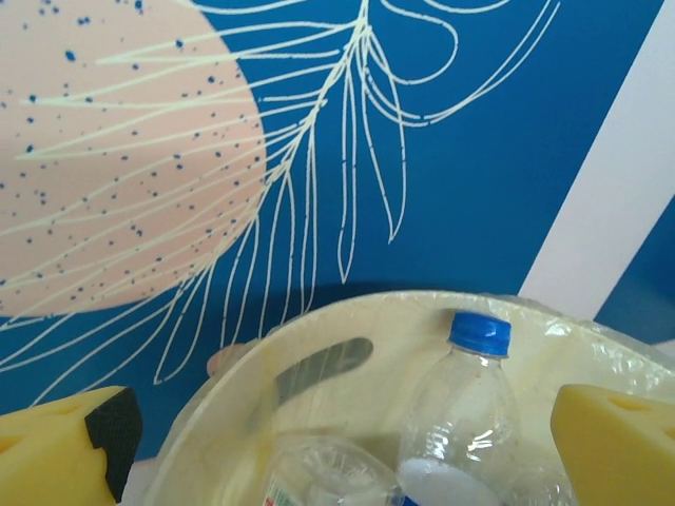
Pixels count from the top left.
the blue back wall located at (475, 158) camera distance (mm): 243
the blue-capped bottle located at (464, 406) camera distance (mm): 216
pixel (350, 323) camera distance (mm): 218
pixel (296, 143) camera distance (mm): 201
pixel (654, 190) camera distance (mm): 324
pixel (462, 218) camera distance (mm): 268
